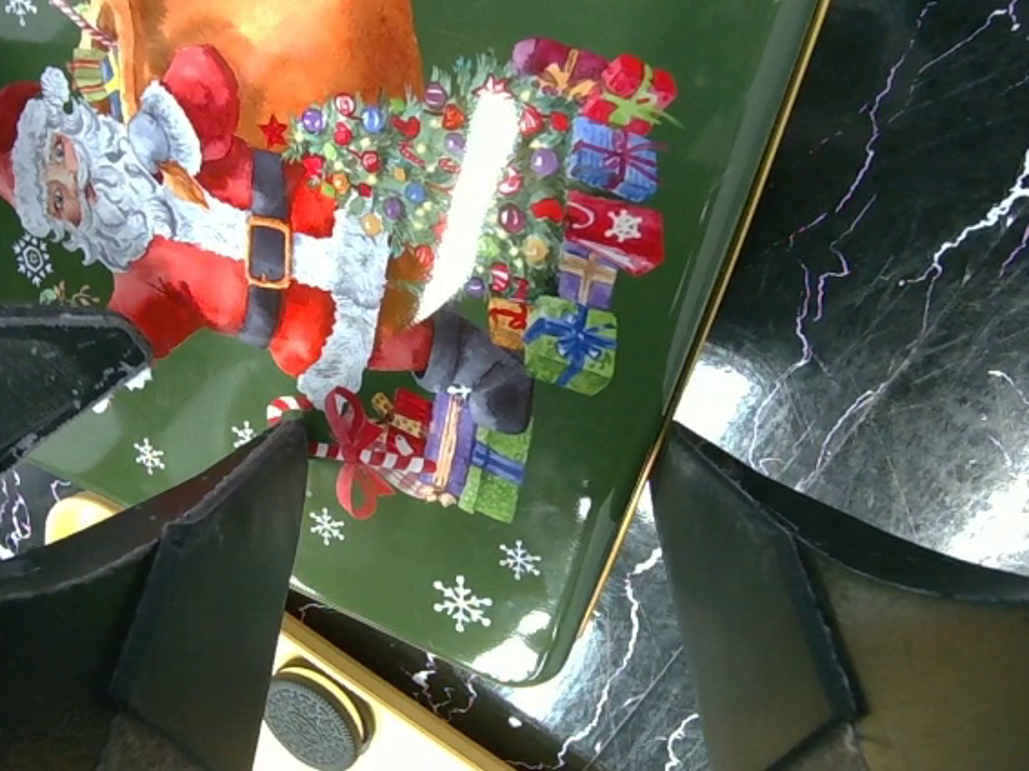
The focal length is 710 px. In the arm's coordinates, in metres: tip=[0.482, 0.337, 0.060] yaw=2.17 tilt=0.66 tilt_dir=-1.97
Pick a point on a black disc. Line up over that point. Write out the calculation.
Black disc: pixel (306, 717)
Where the gripper would land: (476, 435)
Gap right in the picture ~ -0.092 m
Gap up in the picture ~ -0.154 m
Picture right, in the arm's axes = (cos(yaw), sin(yaw)) = (cos(2.17), sin(2.17)) = (-0.564, 0.826)
Picture up, in the arm's axes = (-sin(yaw), cos(yaw)) = (-0.826, -0.564)
Move = gap right * picture right + gap up * picture up = -0.092 * (-0.564, 0.826) + (-0.154) * (-0.826, -0.564) = (0.179, 0.011) m
Goal = tip + move = (0.482, 0.337) + (0.179, 0.011) = (0.661, 0.348) m
Distance to move = sqrt(0.179**2 + 0.011**2) = 0.179 m
Already lined up (within 0.02 m)? 0.179 >= 0.02, so no
